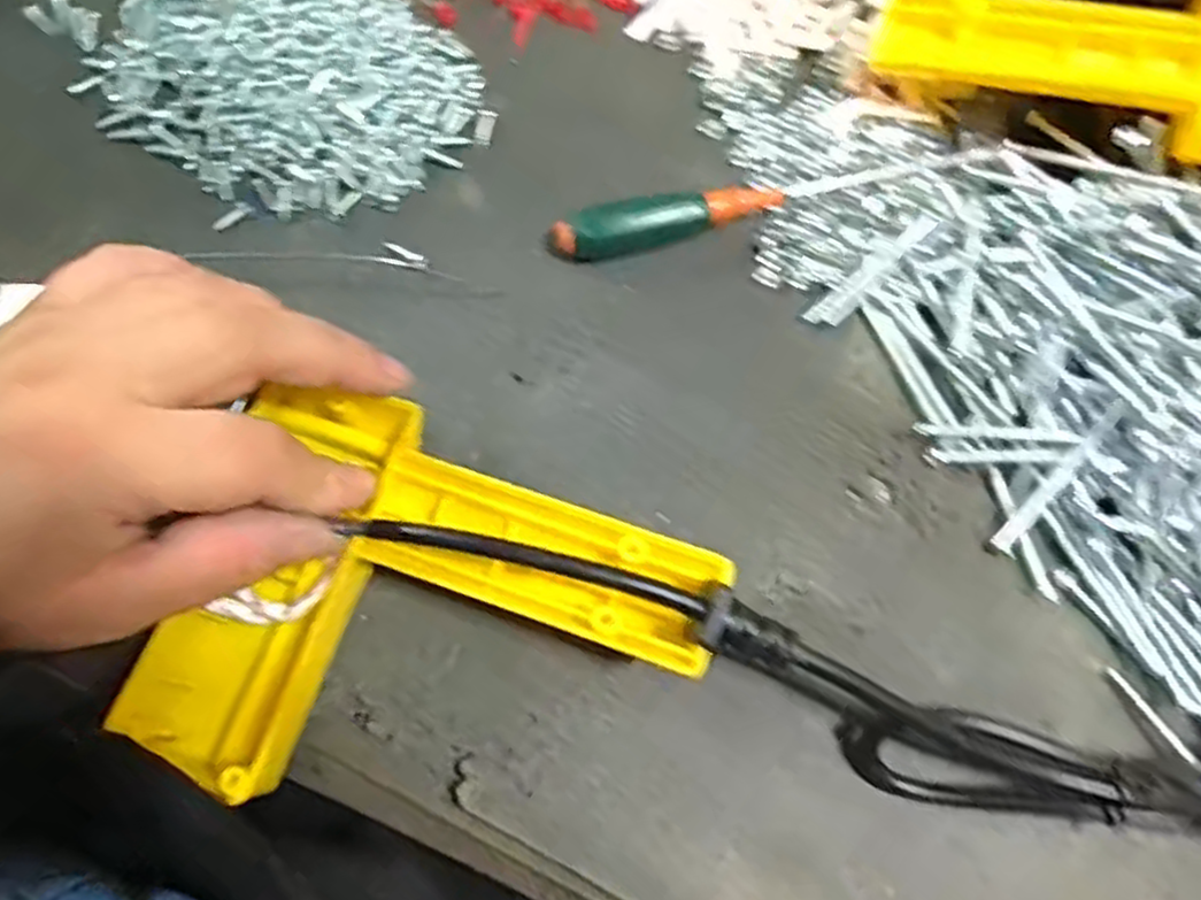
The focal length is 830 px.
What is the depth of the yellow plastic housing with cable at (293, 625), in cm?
22.5
